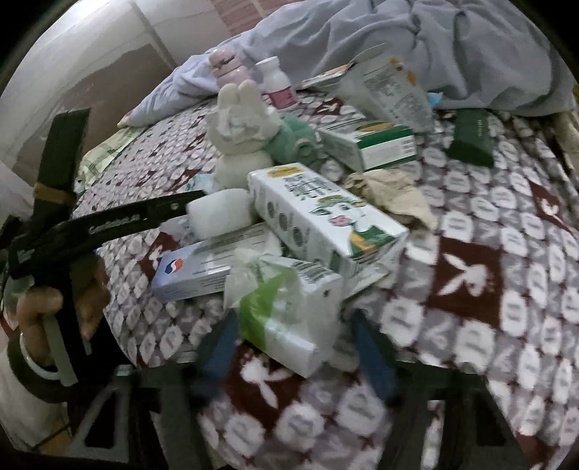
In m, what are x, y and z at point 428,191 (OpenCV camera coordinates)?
(0.116, -0.055, 0.156)

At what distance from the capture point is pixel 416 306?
11.2 cm

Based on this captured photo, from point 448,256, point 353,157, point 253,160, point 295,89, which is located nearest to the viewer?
point 448,256

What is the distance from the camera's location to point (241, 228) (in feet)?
0.58

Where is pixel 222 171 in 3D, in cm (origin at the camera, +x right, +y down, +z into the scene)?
(-7.0, -8.7, 20.9)

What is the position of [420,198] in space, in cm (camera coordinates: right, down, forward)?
(9.1, -4.1, 13.4)

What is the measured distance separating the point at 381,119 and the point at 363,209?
0.11 metres

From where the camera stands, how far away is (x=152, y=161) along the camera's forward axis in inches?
18.30

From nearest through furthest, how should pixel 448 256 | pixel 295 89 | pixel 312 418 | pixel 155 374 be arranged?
pixel 155 374, pixel 312 418, pixel 448 256, pixel 295 89

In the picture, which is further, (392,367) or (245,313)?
(245,313)

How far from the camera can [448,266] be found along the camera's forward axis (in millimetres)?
116

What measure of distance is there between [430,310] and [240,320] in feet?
0.36

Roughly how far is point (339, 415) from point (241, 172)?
0.702 feet

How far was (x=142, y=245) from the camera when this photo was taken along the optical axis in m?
0.25

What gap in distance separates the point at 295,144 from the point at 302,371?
0.19m

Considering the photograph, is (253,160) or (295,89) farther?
(295,89)

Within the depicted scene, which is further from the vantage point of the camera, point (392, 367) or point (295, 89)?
point (295, 89)

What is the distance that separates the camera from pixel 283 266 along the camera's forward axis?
0.11m

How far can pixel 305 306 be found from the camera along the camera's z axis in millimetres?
97

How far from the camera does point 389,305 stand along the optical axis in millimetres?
120

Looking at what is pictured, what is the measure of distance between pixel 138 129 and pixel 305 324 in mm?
1414

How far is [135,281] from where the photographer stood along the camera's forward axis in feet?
0.72

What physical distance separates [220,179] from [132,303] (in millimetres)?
170
